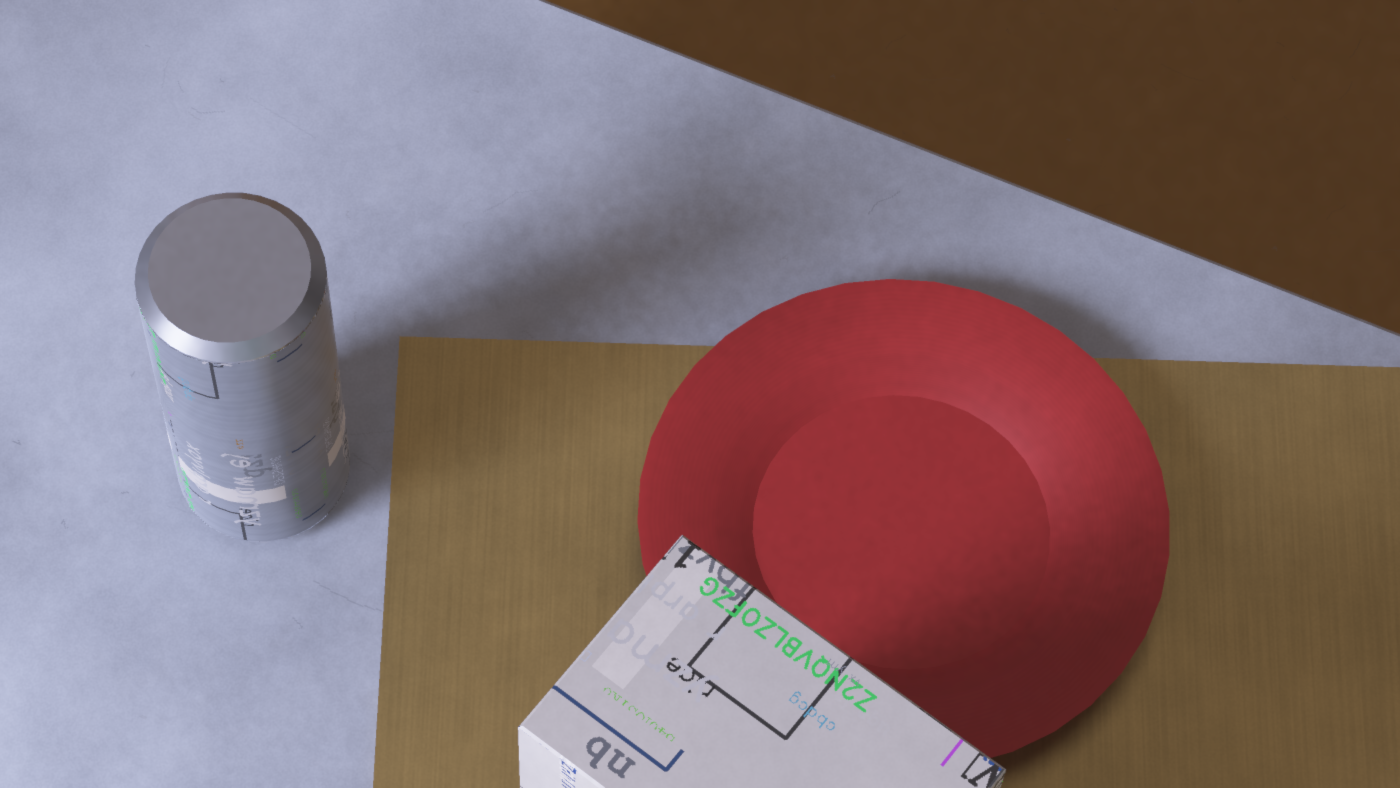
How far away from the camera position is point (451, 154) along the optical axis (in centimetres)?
120.2

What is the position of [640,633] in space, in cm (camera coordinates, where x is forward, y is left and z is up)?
(95.1, 1.5, -6.1)

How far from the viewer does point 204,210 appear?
1039 mm

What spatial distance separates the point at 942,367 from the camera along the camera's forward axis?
116.5 cm

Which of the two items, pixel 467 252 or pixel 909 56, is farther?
pixel 909 56

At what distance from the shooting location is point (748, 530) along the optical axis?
45.02 inches

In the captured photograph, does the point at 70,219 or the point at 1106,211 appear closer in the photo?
the point at 70,219

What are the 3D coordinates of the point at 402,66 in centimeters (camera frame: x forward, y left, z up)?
(121.6, 9.7, 10.7)

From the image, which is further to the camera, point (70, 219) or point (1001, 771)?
point (70, 219)

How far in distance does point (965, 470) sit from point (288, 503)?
0.209 m

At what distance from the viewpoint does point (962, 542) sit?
1145mm

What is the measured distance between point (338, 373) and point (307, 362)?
0.146ft

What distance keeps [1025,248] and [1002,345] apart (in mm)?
44

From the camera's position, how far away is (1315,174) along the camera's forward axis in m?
2.025

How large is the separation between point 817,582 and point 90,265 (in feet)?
0.829

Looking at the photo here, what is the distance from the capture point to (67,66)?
1212 mm

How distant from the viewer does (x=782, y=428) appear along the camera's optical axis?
3.797 feet
